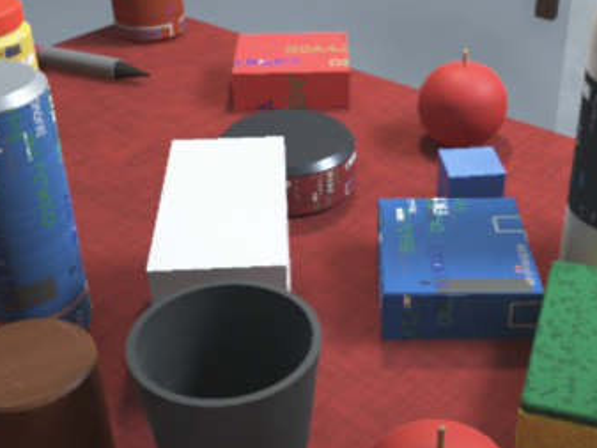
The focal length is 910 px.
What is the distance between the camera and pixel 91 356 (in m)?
0.35

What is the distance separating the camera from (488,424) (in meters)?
0.39

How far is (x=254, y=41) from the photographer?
701 mm

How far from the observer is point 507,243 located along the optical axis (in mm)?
459

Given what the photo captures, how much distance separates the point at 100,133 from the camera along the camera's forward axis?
0.64 metres

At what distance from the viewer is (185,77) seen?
2.368ft

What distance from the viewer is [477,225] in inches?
18.65

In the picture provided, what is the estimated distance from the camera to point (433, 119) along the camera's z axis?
585 millimetres
